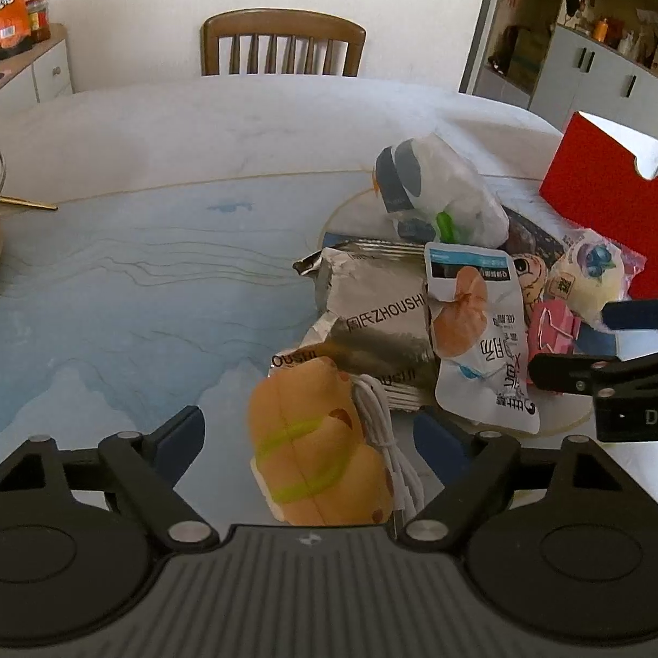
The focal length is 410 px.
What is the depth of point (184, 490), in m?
0.16
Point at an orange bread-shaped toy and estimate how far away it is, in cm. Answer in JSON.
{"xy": [314, 453], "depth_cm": 13.2}
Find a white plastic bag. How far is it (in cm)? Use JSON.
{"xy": [443, 194], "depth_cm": 21.6}
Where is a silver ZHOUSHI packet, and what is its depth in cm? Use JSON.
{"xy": [378, 313], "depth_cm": 18.9}
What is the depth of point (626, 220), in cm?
28.1
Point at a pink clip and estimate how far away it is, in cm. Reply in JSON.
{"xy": [554, 329], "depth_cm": 20.5}
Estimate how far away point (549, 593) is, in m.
0.04
